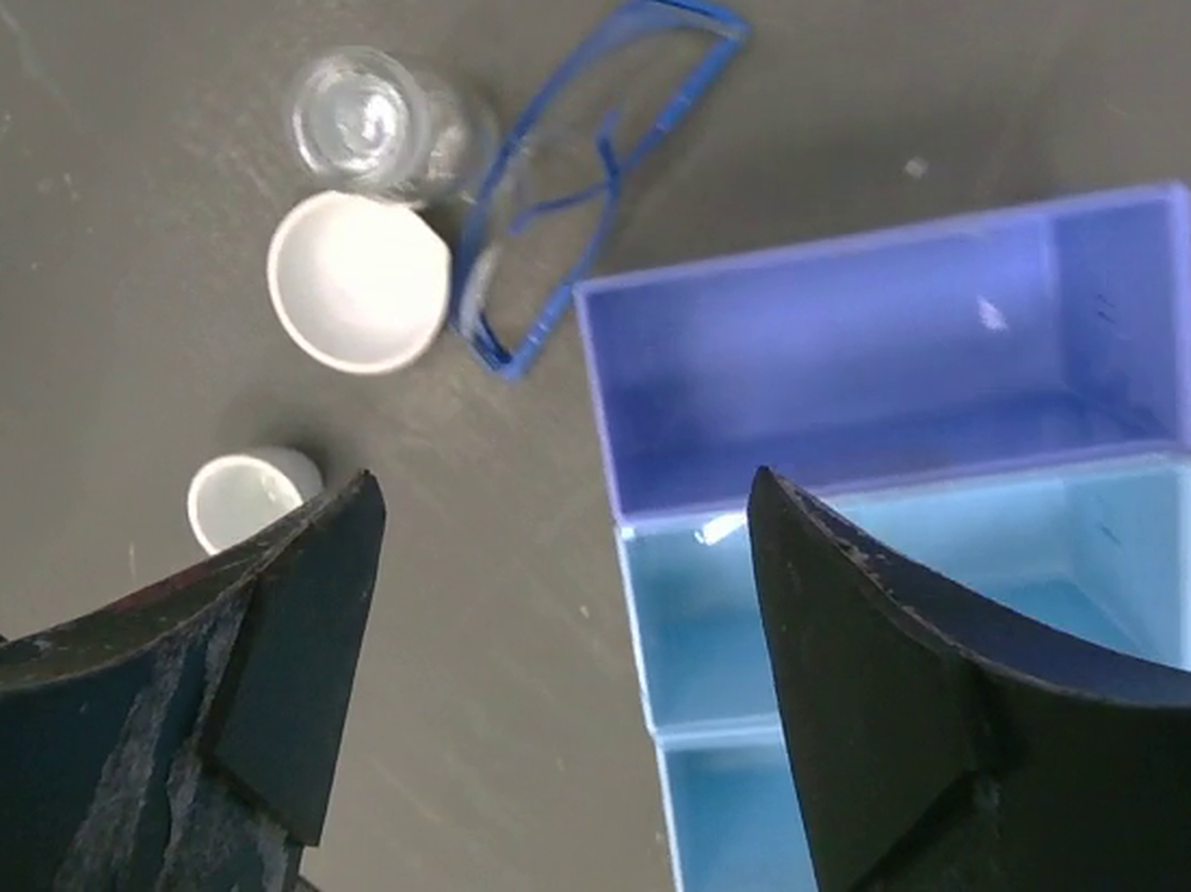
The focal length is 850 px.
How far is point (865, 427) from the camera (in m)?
0.317
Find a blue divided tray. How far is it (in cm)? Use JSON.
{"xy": [1016, 338], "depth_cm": 30.6}
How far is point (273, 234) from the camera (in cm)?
32.1
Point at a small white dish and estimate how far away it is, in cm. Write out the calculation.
Pixel: (358, 265)
Edge pixels: (268, 260), (446, 309)
Size in the image = sqrt((446 - 268)**2 + (309 - 260)**2) = 185 px
Physical size ~ 6.6 cm
Depth = focal length * physical size / size in the image = 850 * 6.6 / 185 = 30.3 cm
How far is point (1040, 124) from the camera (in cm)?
29.1
